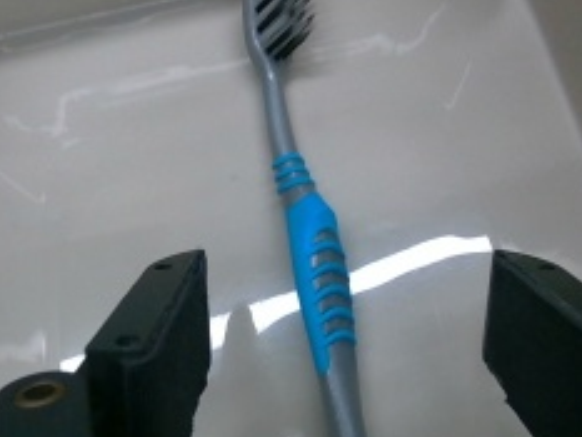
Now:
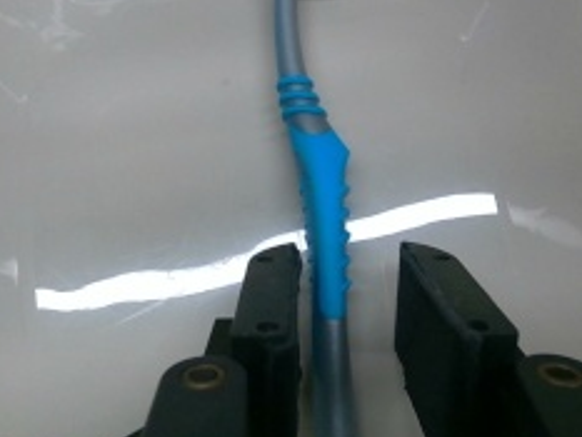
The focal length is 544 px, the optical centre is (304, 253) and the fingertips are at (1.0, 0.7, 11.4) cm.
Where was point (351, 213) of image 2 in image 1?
[345, 267]
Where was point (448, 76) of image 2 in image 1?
[431, 136]
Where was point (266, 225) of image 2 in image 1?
[265, 286]
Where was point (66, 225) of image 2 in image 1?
[86, 301]
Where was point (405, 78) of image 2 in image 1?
[391, 142]
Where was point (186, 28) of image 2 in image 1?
[183, 120]
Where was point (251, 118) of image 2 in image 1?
[247, 194]
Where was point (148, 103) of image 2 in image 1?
[153, 191]
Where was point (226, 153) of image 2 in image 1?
[226, 227]
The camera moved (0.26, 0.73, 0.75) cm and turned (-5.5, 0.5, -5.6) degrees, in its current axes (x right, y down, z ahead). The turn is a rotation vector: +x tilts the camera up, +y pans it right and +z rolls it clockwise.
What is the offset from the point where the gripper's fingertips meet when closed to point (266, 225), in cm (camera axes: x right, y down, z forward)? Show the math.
Match in image 1: (265, 286)
Lens distortion: small
Without the rotation = (265, 286) rotated by (5.5, -0.5, 5.6) degrees = (260, 230)
Shift in x = 260 - 266 = -6 px, too small to triangulate
Depth: about 11.9 cm
Right of the camera = (x - centre x) * depth / focal length = (266 - 304) * 11.9 / 544 = -0.8 cm
Down from the camera = (y - centre y) * depth / focal length = (225 - 253) * 11.9 / 544 = -0.6 cm
From the fingertips = (right, down, depth) - fingertips = (-0.8, -0.6, 11.9) - (1.0, 0.7, 11.4) = (-1.8, -1.3, 0.5) cm
Would the fingertips close on that exact spot? maybe
